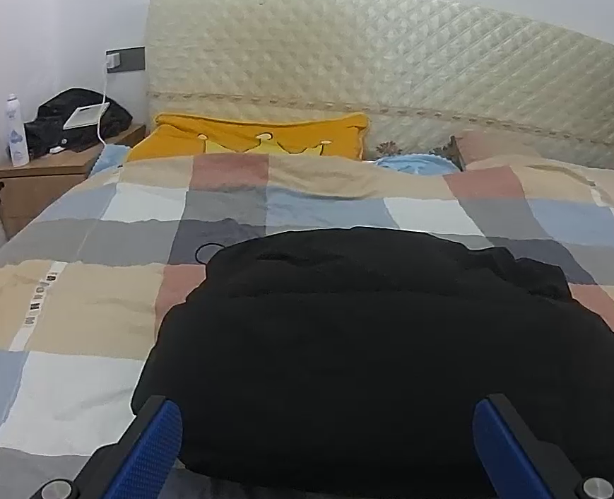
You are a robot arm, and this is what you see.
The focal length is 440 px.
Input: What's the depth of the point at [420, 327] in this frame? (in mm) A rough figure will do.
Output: 370 millimeters.
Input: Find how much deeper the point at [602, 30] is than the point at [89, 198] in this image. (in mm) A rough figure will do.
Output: 177 millimeters.
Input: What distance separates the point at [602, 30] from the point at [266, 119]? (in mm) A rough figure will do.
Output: 1187 millimeters.
